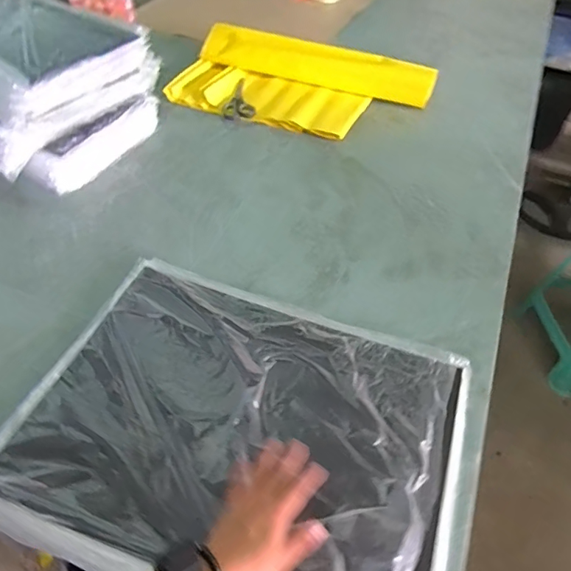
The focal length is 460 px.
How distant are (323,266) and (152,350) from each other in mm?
322

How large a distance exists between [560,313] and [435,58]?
1.155 metres

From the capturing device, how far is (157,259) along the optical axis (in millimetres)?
751

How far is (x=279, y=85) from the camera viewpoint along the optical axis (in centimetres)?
121.9

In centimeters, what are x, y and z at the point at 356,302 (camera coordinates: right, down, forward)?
(11.3, 3.0, 73.5)

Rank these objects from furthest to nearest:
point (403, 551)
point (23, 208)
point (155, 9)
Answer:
point (155, 9)
point (23, 208)
point (403, 551)

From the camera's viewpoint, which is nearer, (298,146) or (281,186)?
(281,186)

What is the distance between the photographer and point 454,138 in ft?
3.560

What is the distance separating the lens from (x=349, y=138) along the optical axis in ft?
3.531

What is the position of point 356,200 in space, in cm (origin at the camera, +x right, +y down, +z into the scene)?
(13.7, -16.1, 91.8)

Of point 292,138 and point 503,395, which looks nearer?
point 292,138

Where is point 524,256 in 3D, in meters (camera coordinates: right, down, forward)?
(1.056, -0.119, 2.088)

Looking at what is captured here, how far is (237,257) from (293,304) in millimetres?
141

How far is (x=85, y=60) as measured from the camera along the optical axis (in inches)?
32.89

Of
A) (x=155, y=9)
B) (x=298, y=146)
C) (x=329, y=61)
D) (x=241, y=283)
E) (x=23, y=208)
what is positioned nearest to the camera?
(x=241, y=283)

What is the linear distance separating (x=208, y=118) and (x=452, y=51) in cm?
83.7

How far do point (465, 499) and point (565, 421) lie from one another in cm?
133.7

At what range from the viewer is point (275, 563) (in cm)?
39.8

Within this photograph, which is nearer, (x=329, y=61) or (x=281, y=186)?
(x=281, y=186)

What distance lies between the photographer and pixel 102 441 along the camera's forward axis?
1.720 feet

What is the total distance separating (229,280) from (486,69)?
101.6cm

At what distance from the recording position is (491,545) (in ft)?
4.119

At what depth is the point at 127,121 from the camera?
97.1cm
